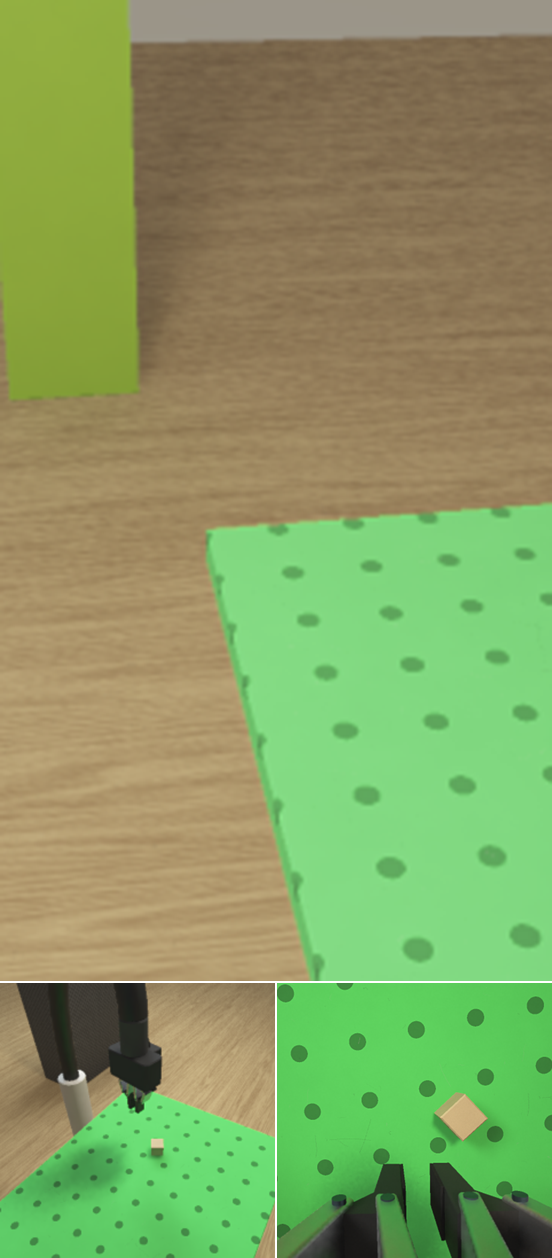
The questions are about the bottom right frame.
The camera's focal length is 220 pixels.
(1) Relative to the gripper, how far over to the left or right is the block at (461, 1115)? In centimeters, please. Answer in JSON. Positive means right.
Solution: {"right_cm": 4.8}
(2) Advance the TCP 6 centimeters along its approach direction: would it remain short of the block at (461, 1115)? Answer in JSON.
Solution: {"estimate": true}
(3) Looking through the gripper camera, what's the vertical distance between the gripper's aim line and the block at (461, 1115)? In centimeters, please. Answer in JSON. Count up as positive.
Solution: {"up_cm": 2.3}
